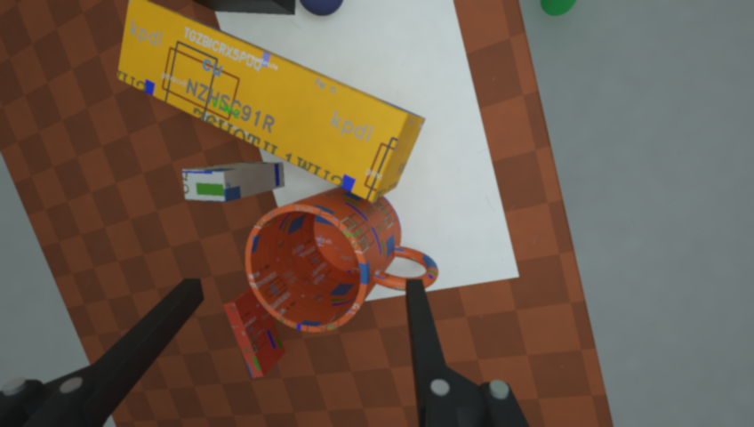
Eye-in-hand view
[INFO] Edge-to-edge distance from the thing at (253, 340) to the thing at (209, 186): 11 centimetres
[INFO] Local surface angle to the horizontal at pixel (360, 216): 90°
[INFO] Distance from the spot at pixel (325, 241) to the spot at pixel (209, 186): 12 centimetres
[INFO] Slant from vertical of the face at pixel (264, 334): 0°
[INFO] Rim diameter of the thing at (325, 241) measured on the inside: 8 centimetres
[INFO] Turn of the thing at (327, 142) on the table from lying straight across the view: 23°
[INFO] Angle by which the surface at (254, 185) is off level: 90°
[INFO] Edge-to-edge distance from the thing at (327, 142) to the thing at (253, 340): 17 centimetres
